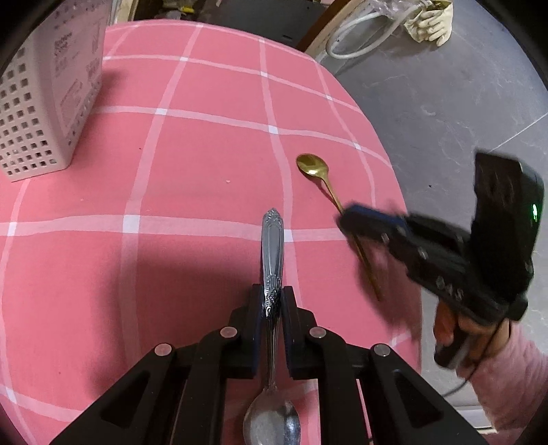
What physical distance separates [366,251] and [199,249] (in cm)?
14.1

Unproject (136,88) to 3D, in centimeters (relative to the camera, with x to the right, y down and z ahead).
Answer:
(-12.4, -13.9, 12.7)

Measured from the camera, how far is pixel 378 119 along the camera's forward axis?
56.5cm

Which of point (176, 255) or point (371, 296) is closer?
point (176, 255)

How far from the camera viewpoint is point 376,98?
54.5 centimetres

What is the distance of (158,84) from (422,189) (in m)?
0.656

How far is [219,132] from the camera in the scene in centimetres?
15.0

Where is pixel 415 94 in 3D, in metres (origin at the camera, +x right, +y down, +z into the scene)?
(0.449, -0.449, 0.421)

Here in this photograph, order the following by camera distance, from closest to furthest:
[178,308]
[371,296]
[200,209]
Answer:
[178,308] < [200,209] < [371,296]

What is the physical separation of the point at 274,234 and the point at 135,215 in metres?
0.086

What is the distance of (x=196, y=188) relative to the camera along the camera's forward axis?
4.93 inches

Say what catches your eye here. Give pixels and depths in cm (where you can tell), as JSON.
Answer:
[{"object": "gold spoon", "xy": [313, 166], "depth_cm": 17.1}, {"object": "pink checked tablecloth", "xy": [206, 164], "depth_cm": 13.5}, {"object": "silver spoon", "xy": [272, 253], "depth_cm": 13.1}, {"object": "white perforated utensil holder", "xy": [45, 103]}]

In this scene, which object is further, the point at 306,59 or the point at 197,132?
the point at 306,59

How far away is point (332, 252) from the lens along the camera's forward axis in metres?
0.157

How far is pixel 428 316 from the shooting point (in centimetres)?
48.8

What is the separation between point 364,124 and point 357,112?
0.028 m

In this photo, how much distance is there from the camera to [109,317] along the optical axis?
7.6 centimetres

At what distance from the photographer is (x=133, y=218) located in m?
0.098
